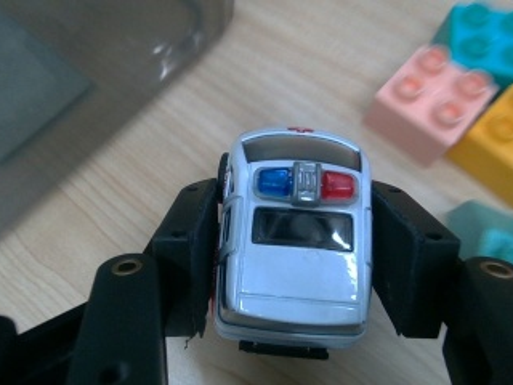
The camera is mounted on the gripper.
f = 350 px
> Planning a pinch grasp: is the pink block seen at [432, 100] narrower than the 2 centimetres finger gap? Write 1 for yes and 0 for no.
0
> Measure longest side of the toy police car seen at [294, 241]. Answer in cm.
5.3 centimetres
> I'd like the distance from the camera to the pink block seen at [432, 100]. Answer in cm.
12.3 centimetres
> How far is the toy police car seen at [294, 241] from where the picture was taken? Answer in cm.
7.8 centimetres
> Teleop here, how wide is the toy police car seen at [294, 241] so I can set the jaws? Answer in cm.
3.5 centimetres
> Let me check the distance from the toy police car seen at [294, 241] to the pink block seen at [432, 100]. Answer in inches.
3.3 inches
